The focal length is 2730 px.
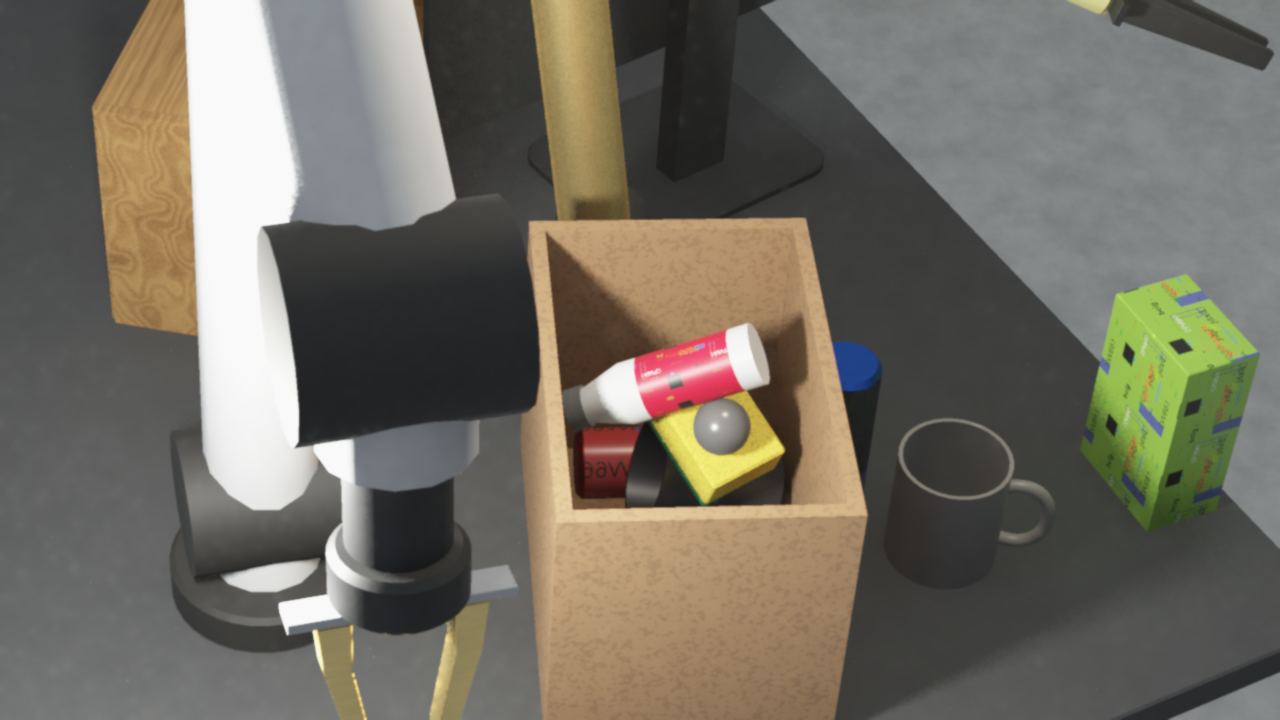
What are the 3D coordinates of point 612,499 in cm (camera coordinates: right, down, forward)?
(-2.1, 10.5, 205.4)

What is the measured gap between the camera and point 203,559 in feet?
6.118

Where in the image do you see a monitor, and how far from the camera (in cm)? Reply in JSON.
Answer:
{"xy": [663, 143], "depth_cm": 231.8}

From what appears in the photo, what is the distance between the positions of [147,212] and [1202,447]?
2.679 ft

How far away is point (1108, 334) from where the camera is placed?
6.704 feet

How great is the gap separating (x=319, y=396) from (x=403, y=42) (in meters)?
0.178

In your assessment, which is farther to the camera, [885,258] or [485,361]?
[885,258]

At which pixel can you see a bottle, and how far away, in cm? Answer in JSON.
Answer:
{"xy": [670, 380], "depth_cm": 186.1}

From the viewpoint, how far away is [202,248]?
1.678m

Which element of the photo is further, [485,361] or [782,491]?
[782,491]

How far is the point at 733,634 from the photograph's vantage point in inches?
71.57

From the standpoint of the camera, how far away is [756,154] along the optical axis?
7.760 feet

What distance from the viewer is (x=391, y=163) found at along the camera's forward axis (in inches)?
49.56

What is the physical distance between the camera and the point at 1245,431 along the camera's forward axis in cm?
310.8

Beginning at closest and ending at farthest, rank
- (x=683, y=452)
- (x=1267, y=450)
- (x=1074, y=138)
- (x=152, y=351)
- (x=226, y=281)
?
(x=226, y=281)
(x=683, y=452)
(x=152, y=351)
(x=1267, y=450)
(x=1074, y=138)

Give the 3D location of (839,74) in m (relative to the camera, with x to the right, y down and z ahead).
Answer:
(0.261, -0.374, 3.571)

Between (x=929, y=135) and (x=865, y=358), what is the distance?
1534mm

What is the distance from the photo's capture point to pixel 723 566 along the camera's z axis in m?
1.772

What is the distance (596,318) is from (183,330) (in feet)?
1.206
